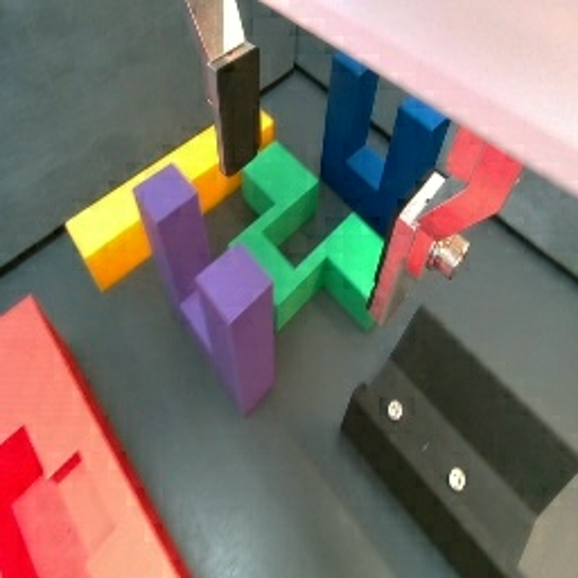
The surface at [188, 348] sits 28.2cm from the camera.
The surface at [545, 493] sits 22.4cm from the camera.
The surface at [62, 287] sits 30.4cm from the camera.
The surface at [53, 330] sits 24.4cm from the camera.
